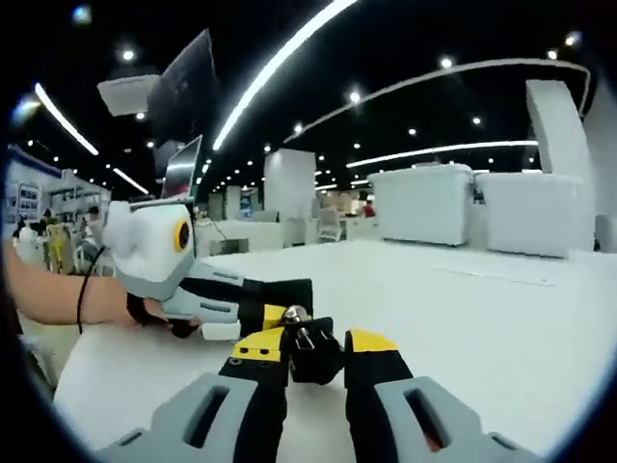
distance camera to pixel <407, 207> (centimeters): 71.8
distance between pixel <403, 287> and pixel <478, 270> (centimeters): 21.1
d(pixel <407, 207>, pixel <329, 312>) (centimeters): 61.3
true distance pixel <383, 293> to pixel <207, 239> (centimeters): 185.4
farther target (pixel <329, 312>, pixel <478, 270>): pixel <478, 270>
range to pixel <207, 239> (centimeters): 173.4
